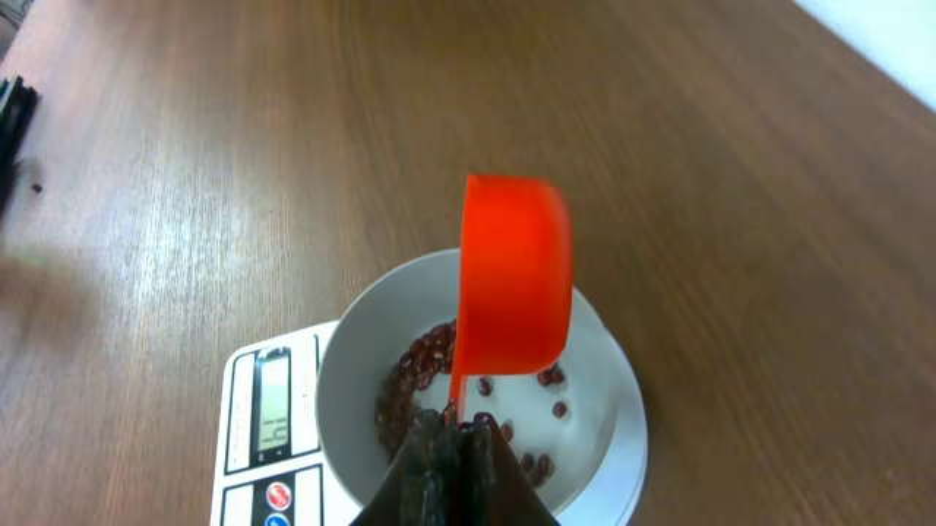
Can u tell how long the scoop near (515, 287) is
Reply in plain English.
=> Lengthwise, the scoop near (515, 287) comes in at around 48 mm.
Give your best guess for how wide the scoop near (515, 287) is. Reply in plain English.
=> The scoop near (515, 287) is approximately 25 mm in width.
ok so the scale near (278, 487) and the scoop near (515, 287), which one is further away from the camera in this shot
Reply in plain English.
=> Comparing the scale near (278, 487) with the scoop near (515, 287), the object at greater depth is the scale.
